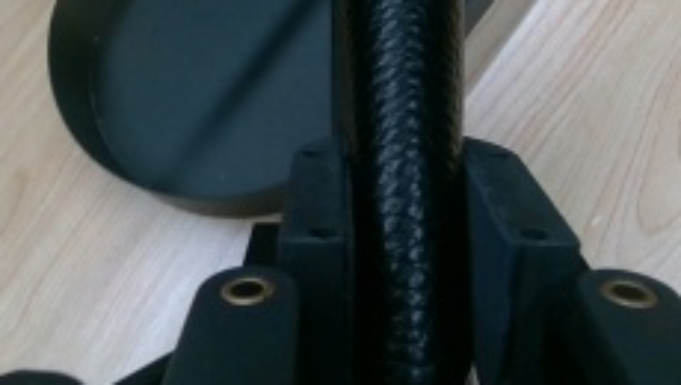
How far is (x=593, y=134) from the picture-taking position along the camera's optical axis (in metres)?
0.235

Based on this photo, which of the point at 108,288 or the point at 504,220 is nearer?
the point at 504,220

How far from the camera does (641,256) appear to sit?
0.727 ft

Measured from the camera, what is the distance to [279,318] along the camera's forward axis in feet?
0.223

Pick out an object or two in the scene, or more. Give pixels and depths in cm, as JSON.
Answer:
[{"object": "tray", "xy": [199, 22], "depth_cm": 28.1}]

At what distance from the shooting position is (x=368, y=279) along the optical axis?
93 mm

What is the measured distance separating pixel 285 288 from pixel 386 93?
0.037 m

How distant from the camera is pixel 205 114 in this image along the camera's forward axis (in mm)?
269

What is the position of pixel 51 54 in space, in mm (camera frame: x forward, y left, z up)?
(255, 116, 56)

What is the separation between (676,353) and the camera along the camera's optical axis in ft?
0.204

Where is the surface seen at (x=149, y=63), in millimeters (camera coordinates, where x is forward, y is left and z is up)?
(280, 84, 57)

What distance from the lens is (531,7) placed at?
253 millimetres

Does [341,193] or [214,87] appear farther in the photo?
[214,87]

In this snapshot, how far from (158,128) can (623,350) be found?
237 millimetres

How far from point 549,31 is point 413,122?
6.98 inches

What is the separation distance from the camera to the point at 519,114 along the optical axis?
0.797ft

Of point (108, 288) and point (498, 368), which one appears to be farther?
point (108, 288)

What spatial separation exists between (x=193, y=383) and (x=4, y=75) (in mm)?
285
